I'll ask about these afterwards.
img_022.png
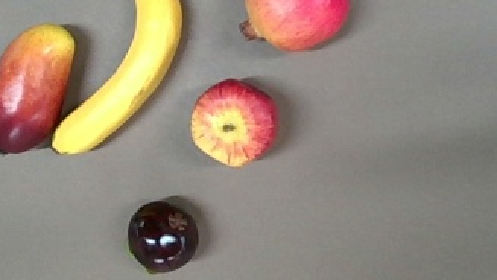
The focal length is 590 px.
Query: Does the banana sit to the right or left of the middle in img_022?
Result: left
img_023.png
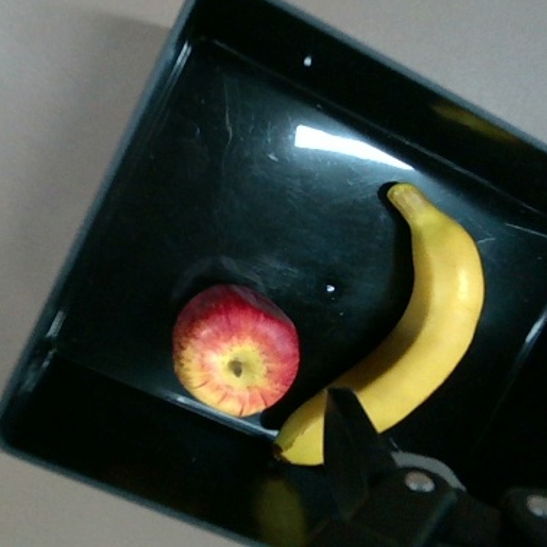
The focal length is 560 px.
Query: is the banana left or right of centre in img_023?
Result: right
